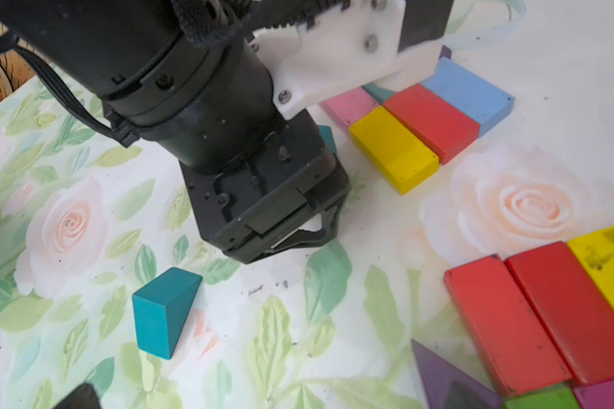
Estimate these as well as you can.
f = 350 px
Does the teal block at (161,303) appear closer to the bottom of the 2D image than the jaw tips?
No.
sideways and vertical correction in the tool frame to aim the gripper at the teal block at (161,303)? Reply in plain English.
Move the gripper 72 mm to the left and 73 mm down.
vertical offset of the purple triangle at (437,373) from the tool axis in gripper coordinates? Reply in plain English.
Go 52 mm down.
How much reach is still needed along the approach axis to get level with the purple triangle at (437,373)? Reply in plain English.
Around 49 mm to go.
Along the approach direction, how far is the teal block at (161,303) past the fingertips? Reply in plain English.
Approx. 113 mm.
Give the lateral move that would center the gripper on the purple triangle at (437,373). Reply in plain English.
76 mm to the right or so.
